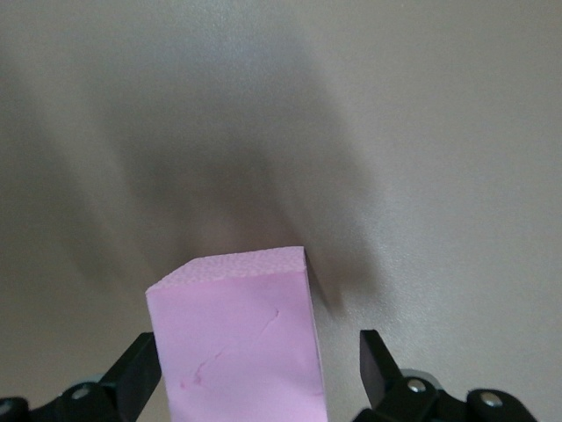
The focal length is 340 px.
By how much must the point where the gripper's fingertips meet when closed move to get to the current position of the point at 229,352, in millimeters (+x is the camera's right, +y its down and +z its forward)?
(-9, -8, -39)

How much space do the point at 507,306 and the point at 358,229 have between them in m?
0.087

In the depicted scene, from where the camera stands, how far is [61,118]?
18.4 centimetres

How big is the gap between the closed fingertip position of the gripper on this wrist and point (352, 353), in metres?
0.054

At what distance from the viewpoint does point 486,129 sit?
171mm

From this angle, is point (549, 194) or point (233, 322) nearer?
point (233, 322)

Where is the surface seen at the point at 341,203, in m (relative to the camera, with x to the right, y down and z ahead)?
(0.030, -0.005, 0.178)

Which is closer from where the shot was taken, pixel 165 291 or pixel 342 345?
pixel 165 291

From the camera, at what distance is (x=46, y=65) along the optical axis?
0.183 meters

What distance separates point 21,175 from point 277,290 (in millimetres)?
164

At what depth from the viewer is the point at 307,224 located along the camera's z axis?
17.9cm

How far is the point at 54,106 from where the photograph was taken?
184mm

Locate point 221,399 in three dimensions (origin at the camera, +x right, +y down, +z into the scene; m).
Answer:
(-0.023, 0.070, 0.126)

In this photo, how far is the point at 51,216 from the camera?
0.187 meters

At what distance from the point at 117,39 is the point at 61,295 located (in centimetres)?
14.4

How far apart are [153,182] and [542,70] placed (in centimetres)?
20.7

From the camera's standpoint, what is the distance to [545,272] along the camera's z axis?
173 millimetres

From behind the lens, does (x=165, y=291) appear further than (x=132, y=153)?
No

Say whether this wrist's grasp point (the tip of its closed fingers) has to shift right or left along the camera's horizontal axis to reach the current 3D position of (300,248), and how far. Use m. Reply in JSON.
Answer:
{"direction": "right", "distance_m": 0.020}

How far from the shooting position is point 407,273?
0.178 m

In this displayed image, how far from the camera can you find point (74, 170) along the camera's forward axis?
0.185 m

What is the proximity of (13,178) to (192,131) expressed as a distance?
105 millimetres

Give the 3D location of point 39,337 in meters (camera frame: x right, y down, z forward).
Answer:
(-0.138, 0.071, 0.191)

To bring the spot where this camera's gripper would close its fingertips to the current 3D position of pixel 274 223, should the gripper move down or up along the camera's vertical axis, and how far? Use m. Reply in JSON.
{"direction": "up", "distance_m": 0.054}

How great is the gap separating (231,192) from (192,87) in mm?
59
